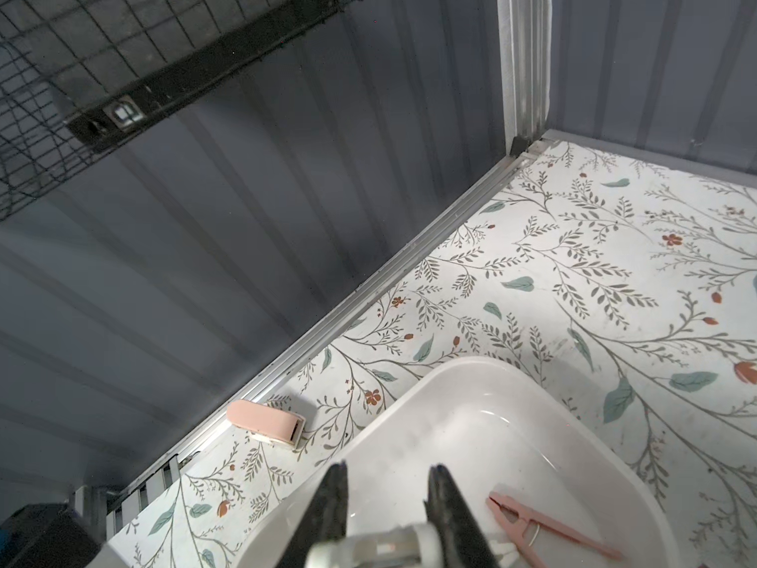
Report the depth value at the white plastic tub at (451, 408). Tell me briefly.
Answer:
Its depth is about 0.255 metres.
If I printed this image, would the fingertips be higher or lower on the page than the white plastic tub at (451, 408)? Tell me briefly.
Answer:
The fingertips are lower in the image.
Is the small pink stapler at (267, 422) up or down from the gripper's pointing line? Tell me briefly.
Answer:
Move down.
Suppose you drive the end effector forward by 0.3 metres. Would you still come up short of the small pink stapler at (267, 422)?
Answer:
no
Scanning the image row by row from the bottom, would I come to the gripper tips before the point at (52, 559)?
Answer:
No.
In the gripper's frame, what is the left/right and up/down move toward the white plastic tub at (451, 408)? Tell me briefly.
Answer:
Shift 0.044 metres right and 0.100 metres down.
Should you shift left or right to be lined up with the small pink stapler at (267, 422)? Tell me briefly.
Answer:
I'm going with left.
